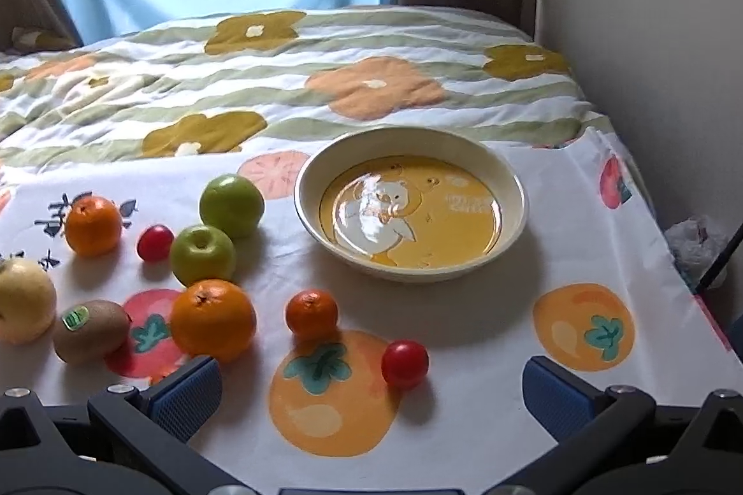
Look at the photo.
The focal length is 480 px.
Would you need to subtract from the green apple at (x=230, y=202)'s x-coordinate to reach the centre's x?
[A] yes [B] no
B
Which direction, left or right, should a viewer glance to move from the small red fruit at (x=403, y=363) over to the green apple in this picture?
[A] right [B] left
B
